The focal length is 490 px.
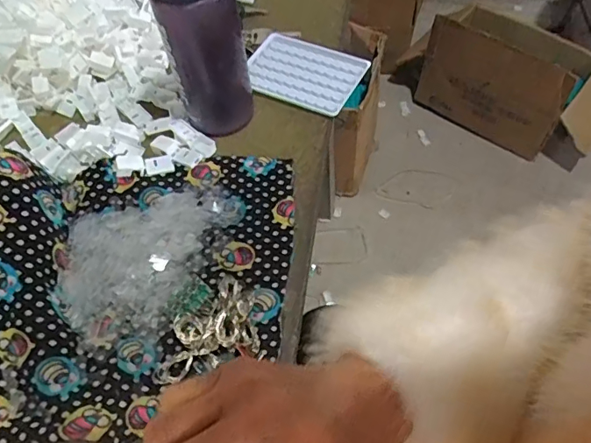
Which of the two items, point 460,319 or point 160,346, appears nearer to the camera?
point 460,319

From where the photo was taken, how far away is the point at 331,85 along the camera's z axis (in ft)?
1.78

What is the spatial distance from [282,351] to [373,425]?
0.500ft

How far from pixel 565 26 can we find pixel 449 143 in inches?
27.76

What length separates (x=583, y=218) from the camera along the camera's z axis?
32.7 cm

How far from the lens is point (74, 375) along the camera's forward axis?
1.239ft

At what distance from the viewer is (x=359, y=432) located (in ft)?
0.74

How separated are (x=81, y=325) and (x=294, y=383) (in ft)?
0.80

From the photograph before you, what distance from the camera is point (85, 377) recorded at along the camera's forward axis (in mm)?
378

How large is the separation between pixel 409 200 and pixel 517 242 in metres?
1.00

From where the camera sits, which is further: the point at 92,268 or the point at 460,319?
the point at 92,268

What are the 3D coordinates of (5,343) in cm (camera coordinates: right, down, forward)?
(-22.7, 9.6, 38.4)

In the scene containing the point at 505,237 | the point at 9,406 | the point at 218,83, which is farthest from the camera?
the point at 218,83

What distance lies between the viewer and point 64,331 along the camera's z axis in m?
0.39

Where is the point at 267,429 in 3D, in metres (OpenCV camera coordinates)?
(-0.012, 0.087, 0.205)

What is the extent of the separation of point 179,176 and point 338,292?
771mm

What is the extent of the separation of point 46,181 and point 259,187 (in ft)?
0.64

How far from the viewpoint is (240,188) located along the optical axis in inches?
18.51

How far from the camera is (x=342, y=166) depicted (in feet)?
4.06

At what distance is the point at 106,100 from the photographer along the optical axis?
54.7 centimetres

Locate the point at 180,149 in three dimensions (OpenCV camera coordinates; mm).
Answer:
(-118, -74, 502)

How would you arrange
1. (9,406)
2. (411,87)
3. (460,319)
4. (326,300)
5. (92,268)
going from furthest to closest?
(411,87)
(326,300)
(92,268)
(9,406)
(460,319)
